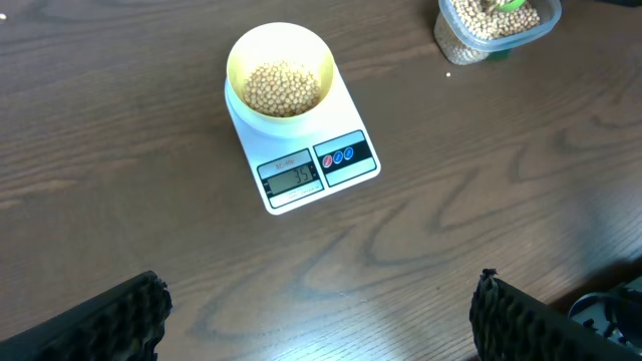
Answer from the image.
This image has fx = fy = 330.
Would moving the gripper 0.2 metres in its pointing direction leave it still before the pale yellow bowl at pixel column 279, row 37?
Yes

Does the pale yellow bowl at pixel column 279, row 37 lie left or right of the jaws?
left

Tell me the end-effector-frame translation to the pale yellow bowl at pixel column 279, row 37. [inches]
It's 2.0 inches left, 2.2 inches up and 13.4 inches forward in the gripper's frame.

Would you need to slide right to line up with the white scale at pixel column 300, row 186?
No

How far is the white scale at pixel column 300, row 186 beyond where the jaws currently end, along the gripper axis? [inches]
About 11.0 inches, forward only.

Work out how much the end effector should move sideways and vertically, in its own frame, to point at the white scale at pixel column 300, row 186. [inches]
The sideways and vertical offset from the gripper's axis to the white scale at pixel column 300, row 186 is 1.1 inches left and 4.2 inches down.

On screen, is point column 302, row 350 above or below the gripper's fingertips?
In the photo, point column 302, row 350 is below the gripper's fingertips.

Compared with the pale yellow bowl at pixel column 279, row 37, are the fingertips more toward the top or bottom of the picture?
The fingertips are nearer the bottom of the picture than the pale yellow bowl at pixel column 279, row 37.

